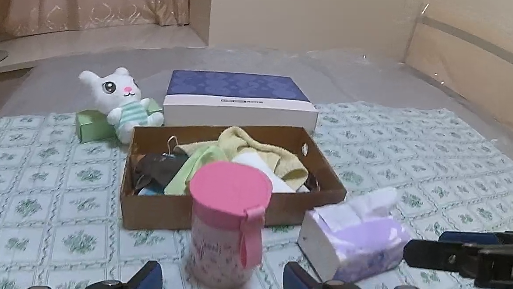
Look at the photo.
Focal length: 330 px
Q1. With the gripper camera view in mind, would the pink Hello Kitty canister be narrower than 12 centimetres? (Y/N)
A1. Y

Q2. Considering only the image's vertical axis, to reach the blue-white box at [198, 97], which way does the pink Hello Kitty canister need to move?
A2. up

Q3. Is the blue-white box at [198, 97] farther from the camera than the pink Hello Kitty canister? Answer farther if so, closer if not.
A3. farther

